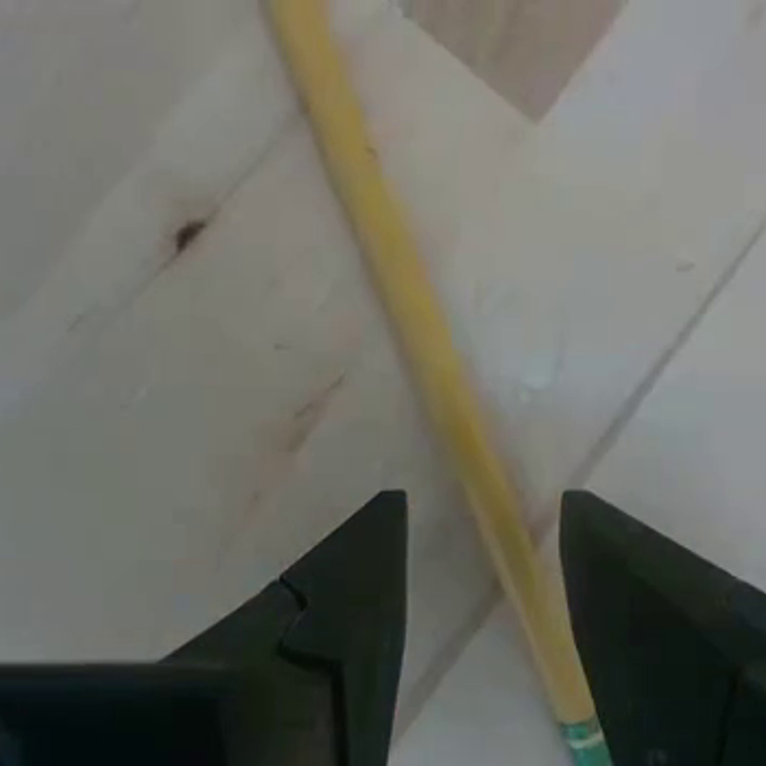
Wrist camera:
the yellow pencil at (413,328) forward separation from the jaw tips along the gripper's axis (inches)	0.7
wrist frame vert delta from the gripper axis to the yellow pencil at (413,328) (inches; use signs: + is down)	-1.0
the yellow pencil at (413,328) left/right of gripper	left
